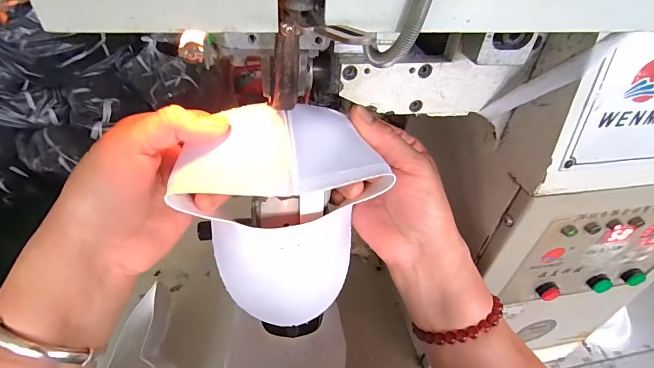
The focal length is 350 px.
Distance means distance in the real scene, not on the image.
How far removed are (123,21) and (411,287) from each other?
234 mm

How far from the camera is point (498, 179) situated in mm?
254

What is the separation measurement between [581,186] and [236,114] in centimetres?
22.2

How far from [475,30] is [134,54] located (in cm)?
157.7

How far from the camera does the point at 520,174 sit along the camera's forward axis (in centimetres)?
23.4

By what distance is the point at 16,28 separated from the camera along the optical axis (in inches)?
46.95

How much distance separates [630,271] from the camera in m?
0.33

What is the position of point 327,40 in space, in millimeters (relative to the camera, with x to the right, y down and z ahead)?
(0, -72, 179)

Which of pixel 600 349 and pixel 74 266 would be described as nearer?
pixel 74 266

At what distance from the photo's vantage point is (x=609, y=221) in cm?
26.6

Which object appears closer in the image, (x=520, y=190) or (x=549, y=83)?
(x=549, y=83)

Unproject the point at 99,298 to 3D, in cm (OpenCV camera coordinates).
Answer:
(-12.7, 6.4, 19.8)

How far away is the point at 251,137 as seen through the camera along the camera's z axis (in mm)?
204

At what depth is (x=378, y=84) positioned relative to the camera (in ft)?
0.66

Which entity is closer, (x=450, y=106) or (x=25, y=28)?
(x=450, y=106)

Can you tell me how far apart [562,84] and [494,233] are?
0.379 feet

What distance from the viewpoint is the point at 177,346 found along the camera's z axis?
1.495 ft

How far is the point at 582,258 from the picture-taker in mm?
296

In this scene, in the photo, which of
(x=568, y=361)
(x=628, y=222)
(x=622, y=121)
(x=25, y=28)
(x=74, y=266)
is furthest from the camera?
(x=25, y=28)

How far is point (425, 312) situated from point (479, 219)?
0.275 ft

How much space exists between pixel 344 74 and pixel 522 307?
0.29 meters

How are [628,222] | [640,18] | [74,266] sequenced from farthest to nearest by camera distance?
[628,222]
[74,266]
[640,18]

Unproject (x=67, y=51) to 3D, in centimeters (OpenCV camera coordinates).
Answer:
(-94.7, -48.4, 129.3)
